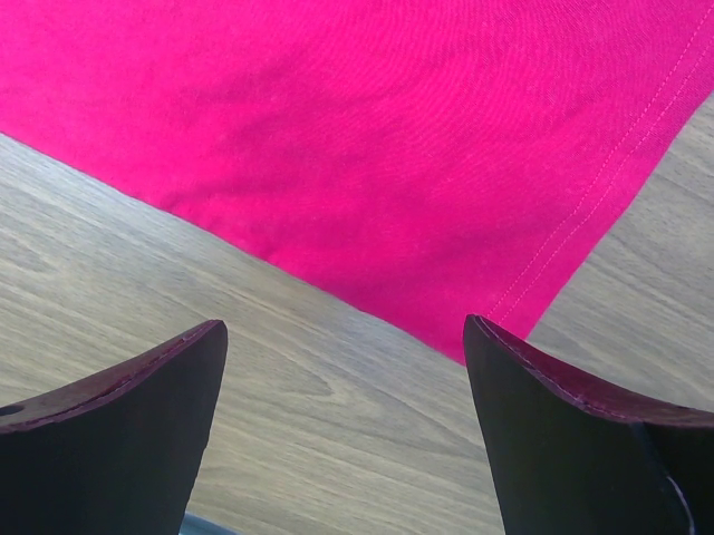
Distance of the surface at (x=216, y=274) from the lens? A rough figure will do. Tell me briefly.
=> The distance between the lens and the surface at (x=216, y=274) is 211mm.
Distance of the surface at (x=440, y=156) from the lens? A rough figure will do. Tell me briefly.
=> The distance between the lens and the surface at (x=440, y=156) is 189mm.
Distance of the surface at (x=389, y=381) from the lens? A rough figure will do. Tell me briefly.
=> The distance between the lens and the surface at (x=389, y=381) is 227mm.
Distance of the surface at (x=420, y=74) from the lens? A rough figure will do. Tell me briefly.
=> The distance between the lens and the surface at (x=420, y=74) is 179mm.
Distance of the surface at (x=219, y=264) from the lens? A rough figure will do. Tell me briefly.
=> The distance between the lens and the surface at (x=219, y=264) is 209mm.
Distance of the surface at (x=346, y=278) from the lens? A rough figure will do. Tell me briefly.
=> The distance between the lens and the surface at (x=346, y=278) is 209mm.
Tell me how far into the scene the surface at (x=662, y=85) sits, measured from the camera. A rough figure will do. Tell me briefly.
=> The z-distance from the camera to the surface at (x=662, y=85) is 178mm.
